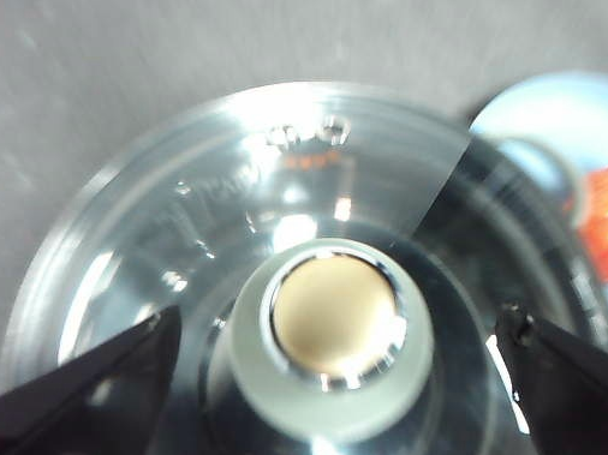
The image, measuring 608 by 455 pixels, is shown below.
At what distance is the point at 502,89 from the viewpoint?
1.446 ft

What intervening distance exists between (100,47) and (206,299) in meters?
0.27

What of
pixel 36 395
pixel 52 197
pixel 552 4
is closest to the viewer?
pixel 36 395

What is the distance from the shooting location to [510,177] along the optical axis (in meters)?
0.25

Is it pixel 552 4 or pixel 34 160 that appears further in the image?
pixel 552 4

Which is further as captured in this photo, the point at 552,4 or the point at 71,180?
the point at 552,4

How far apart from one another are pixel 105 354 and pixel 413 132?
0.20 metres

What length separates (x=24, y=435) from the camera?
8.1cm

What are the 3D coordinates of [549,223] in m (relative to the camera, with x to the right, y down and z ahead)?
(0.113, -0.002, 0.244)

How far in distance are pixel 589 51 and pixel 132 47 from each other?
38.7 cm

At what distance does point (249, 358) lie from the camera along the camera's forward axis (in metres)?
0.19

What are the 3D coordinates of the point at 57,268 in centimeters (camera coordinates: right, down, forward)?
(-10.3, 1.7, 23.7)

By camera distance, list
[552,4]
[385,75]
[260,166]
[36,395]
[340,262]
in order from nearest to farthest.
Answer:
[36,395] → [340,262] → [260,166] → [385,75] → [552,4]

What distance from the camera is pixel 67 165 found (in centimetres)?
41.3

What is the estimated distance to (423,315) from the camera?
19.4cm

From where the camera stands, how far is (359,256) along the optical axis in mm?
178

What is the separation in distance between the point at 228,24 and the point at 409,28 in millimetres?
155

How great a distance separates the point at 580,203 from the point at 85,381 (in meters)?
0.25

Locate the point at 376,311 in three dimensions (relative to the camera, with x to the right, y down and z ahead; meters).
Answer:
(0.023, 0.026, 0.169)

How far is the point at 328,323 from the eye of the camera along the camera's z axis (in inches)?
6.65

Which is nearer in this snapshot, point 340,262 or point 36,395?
point 36,395

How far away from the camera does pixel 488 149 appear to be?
25.8cm

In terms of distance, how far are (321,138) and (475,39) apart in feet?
0.87
